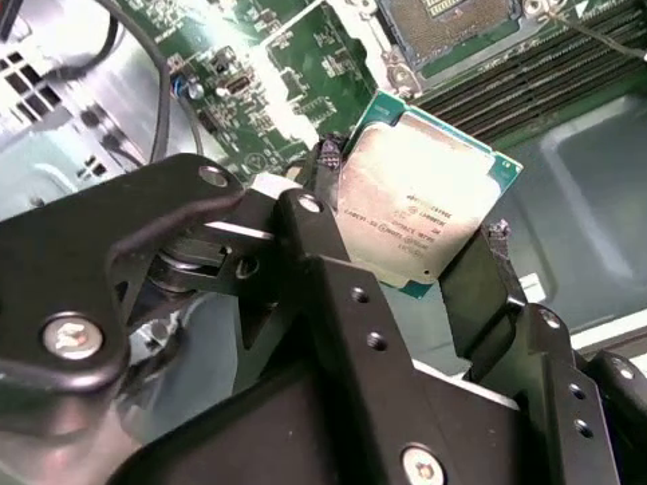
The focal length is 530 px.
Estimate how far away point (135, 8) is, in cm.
25.8
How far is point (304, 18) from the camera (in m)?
0.259
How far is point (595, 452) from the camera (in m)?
0.083
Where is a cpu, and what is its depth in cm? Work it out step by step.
Pixel: (421, 204)
Edges: (344, 159), (472, 236)
Apparent size = √((472 - 344)² + (236 - 159)²) = 149 px
Physical size ≈ 4.3 cm
Depth = focal length · physical size / apparent size = 530 · 4.3 / 149 = 15.3 cm
